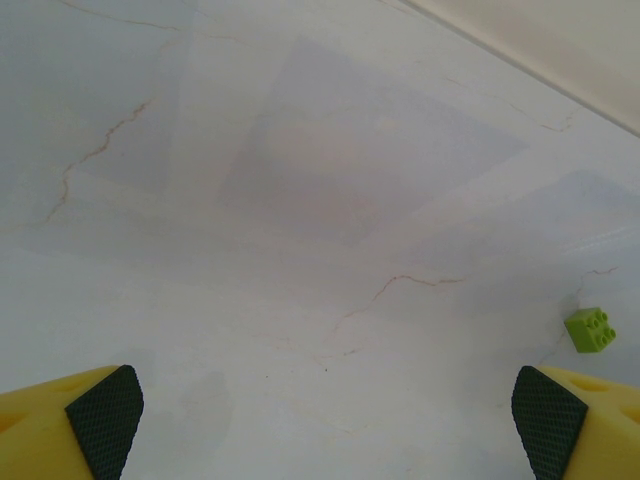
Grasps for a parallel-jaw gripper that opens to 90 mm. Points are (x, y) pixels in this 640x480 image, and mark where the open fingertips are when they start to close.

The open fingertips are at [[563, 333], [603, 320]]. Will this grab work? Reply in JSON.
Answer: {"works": true}

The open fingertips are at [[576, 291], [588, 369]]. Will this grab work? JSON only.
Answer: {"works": true}

